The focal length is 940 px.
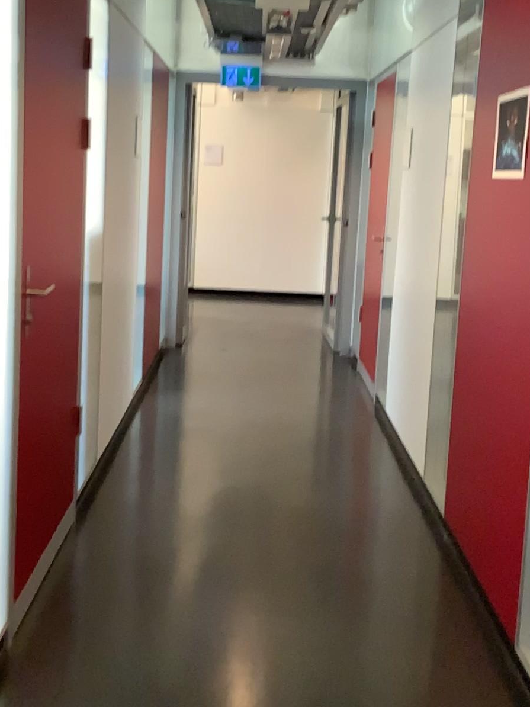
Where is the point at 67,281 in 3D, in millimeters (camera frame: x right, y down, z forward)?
(-708, -259, 3366)

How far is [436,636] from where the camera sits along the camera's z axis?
3.12 meters

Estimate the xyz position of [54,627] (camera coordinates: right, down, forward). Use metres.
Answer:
(-0.67, 0.86, 3.04)

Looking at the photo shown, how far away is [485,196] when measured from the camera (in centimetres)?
341

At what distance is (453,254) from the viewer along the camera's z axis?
3889 mm

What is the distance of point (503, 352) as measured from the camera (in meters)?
3.14

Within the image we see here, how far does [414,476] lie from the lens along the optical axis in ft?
15.2

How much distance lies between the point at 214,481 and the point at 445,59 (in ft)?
7.44

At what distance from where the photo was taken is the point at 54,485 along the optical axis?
3467 mm

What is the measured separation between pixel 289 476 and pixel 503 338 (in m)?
1.67

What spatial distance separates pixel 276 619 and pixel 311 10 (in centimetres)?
298

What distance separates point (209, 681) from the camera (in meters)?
2.75

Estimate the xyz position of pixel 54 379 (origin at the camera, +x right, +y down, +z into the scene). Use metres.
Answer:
(-0.75, 0.09, 3.36)

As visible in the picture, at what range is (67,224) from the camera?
330 cm

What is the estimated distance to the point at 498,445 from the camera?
315 cm
